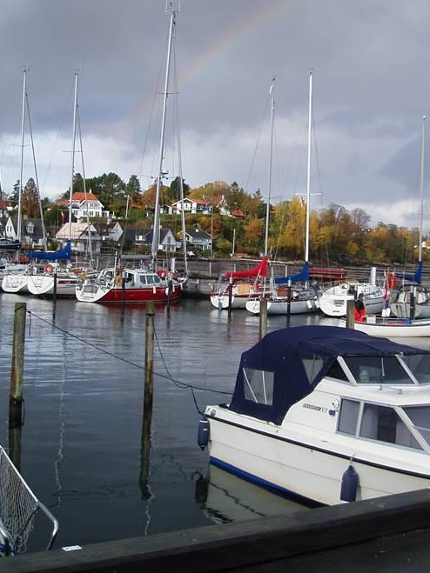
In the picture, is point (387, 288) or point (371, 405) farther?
point (387, 288)

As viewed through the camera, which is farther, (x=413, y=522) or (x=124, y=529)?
(x=124, y=529)

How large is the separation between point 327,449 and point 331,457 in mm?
162

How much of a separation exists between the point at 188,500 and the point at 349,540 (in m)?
9.64

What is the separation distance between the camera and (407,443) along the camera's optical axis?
13.4 meters

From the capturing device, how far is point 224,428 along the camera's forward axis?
683 inches

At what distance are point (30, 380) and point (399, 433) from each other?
19530 millimetres

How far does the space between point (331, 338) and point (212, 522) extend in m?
4.88

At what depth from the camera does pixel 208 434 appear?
1784 centimetres

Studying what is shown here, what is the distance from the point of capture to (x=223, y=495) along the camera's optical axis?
16.5 m

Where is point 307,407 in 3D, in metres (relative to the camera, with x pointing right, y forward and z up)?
(1.97, 15.30, -2.56)

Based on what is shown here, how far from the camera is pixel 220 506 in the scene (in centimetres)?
1593

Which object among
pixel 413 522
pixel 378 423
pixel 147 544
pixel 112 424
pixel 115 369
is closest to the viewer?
pixel 147 544

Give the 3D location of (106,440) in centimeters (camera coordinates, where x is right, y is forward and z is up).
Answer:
(-304, 2071, -433)

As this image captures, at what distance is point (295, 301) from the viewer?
6436 cm

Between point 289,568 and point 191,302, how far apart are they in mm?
69033

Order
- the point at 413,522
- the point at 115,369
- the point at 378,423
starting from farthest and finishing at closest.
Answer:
1. the point at 115,369
2. the point at 378,423
3. the point at 413,522

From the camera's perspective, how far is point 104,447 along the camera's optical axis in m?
20.0

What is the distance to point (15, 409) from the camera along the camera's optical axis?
20.4m

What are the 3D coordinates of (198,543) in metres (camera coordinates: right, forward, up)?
(-0.14, 6.45, -2.26)

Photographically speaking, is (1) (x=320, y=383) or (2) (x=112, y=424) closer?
(1) (x=320, y=383)

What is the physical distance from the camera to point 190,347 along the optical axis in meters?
41.6

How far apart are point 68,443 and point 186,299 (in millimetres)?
57974
